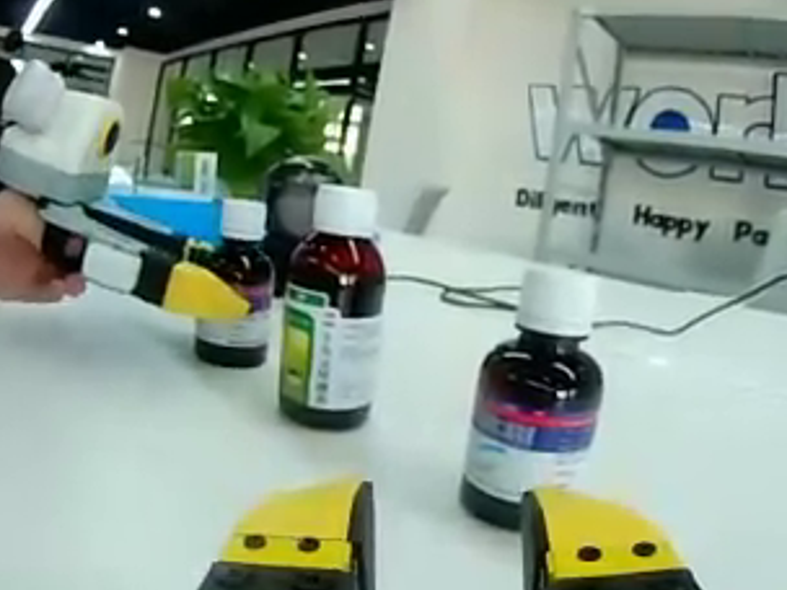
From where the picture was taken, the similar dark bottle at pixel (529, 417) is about 7 in away.
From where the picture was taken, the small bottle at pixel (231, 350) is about 12 in away.
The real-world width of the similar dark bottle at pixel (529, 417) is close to 2 in.
